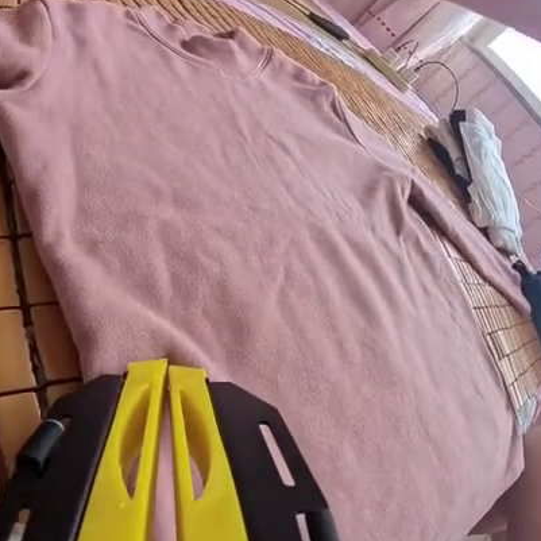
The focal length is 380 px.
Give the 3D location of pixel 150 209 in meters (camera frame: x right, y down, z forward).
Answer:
(-0.073, -0.040, 0.232)

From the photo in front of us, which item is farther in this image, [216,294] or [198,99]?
[198,99]

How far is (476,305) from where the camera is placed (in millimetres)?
593

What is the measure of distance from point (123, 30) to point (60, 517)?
0.437 metres

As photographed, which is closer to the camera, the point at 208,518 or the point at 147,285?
the point at 208,518

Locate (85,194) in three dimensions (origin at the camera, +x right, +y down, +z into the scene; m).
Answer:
(-0.105, -0.048, 0.207)

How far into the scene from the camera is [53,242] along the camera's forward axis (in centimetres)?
17.2

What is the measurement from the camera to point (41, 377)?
0.143m

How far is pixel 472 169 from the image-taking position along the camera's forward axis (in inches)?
36.17

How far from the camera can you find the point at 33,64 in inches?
8.94

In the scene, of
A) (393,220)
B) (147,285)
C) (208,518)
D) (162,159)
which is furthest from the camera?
(393,220)

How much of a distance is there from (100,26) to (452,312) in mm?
503

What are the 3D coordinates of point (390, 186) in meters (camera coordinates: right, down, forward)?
(0.163, -0.116, 0.518)

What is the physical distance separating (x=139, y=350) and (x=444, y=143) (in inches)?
41.87

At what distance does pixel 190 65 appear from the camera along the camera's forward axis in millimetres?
393

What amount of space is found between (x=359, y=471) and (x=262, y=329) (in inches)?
4.48

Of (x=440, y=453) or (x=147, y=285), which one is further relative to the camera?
(x=440, y=453)

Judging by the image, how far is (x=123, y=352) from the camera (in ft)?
0.535

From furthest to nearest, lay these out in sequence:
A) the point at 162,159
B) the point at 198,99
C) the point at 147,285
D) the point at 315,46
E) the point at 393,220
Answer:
the point at 315,46 → the point at 393,220 → the point at 198,99 → the point at 162,159 → the point at 147,285

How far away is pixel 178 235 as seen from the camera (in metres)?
0.234

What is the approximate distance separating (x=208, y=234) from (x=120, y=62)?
8.03 inches

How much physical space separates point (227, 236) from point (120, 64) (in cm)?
20.4

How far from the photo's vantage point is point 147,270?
0.668ft
